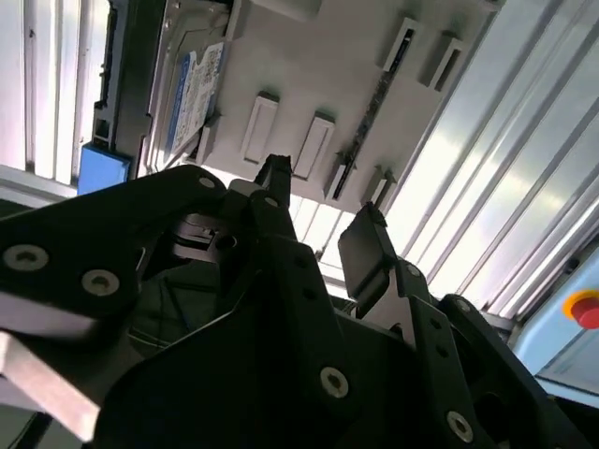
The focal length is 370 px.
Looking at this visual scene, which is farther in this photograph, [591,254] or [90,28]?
[591,254]

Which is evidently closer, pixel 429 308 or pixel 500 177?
pixel 429 308

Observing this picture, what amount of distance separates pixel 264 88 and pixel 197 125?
0.065 metres

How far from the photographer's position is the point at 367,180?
32.6 cm

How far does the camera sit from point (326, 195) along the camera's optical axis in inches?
12.31

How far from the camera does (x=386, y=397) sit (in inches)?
2.88

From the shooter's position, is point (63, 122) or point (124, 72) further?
point (63, 122)

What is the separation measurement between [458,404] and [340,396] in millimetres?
27

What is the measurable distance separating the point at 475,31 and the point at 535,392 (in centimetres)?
26.6

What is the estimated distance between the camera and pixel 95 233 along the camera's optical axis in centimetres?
7.3

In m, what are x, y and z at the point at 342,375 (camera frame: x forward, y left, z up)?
(0.065, -0.008, -0.027)

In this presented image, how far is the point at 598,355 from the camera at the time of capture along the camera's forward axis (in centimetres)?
39.1

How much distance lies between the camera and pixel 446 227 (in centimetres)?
35.9

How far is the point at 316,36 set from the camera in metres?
0.270

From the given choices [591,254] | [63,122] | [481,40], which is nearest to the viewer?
[481,40]

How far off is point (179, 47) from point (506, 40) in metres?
0.248

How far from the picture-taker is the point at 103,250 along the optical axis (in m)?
0.070

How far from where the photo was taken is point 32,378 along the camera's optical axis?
60 millimetres

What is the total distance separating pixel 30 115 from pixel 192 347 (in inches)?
13.43

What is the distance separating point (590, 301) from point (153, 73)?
0.403 m

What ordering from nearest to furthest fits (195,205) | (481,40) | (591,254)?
(195,205)
(481,40)
(591,254)

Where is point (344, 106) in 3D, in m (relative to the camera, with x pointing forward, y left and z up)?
(0.295, -0.037, 0.093)

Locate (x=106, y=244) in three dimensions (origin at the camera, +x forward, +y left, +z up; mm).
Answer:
(71, 37, -4)
